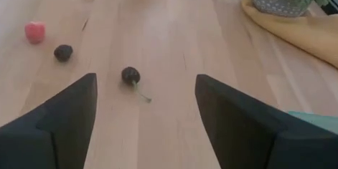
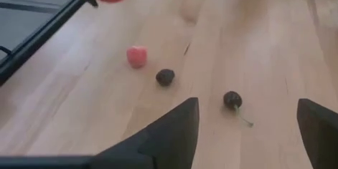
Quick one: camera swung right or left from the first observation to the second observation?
left
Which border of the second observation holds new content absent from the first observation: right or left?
left
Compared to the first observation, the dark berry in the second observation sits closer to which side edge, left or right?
right
